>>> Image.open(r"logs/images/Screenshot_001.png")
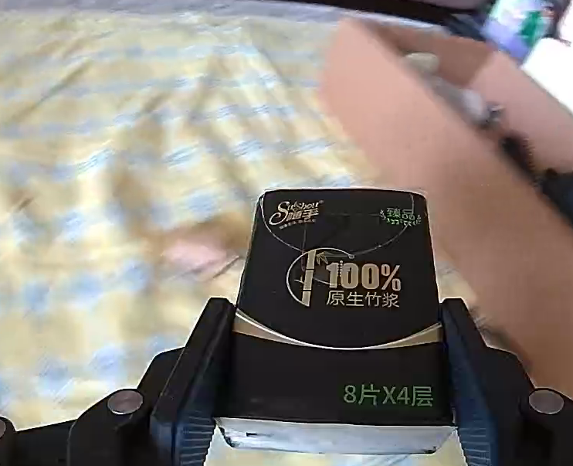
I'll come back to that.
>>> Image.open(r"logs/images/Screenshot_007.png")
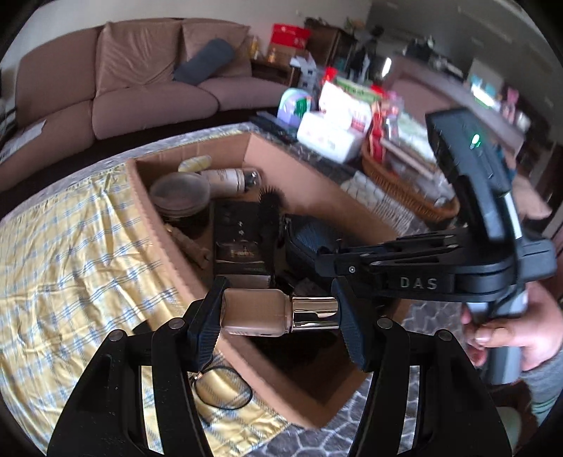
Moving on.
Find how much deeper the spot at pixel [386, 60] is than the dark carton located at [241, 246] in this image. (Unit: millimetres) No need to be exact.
2047
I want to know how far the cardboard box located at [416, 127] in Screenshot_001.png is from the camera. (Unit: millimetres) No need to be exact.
337
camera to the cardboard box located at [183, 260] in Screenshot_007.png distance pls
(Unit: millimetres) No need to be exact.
160
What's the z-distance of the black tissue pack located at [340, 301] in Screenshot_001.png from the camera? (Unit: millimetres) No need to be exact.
110
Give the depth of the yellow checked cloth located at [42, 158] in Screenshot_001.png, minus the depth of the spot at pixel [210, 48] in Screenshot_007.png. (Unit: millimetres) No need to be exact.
-695
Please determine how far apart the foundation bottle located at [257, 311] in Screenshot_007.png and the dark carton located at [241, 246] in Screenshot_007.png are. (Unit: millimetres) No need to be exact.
149
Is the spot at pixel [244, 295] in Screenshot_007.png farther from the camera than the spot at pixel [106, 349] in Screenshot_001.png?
Nope.
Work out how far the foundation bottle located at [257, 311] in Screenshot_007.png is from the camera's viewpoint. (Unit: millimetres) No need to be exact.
95
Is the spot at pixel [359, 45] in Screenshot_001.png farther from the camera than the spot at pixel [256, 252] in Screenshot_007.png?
Yep.
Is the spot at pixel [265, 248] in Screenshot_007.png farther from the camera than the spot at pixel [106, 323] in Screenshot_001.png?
Yep.
